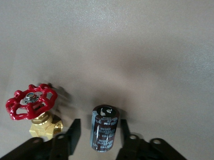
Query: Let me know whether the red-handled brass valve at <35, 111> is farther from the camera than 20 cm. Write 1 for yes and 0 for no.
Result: 0
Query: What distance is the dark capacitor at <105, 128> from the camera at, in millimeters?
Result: I'd estimate 136 mm.
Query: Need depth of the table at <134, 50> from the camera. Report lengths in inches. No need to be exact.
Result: Around 5 in.
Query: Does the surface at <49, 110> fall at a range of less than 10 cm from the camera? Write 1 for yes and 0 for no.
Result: 0
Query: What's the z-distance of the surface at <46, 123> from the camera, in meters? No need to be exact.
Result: About 0.16 m.
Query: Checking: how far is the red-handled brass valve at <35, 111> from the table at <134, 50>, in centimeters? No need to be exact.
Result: About 12 cm apart.
